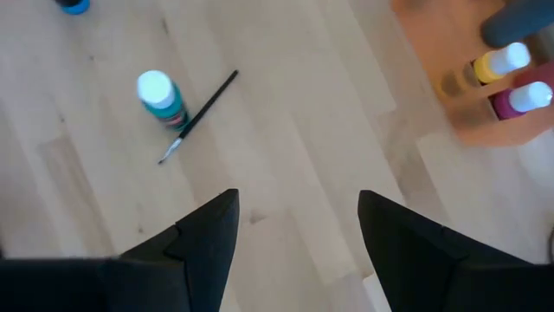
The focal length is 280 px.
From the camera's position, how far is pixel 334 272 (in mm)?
329

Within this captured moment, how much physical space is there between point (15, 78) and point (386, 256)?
395mm

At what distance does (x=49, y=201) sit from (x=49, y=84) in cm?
12.6

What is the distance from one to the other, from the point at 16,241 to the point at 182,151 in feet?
0.605

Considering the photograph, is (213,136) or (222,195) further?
(213,136)

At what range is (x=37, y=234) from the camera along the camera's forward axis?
0.937ft

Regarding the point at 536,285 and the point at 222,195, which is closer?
the point at 536,285

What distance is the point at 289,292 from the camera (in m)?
0.318

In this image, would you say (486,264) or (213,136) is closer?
(486,264)

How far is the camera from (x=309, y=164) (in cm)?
34.0

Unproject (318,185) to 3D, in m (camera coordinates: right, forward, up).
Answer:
(0.051, 0.339, -0.037)

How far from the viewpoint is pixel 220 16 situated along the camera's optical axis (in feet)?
1.131

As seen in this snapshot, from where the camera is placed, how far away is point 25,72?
30.1 cm

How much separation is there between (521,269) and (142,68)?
0.357 m

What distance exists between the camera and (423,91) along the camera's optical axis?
0.379 metres

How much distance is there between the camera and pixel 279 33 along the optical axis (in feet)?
1.163

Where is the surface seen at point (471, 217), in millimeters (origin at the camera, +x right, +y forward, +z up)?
(258, 368, -83)
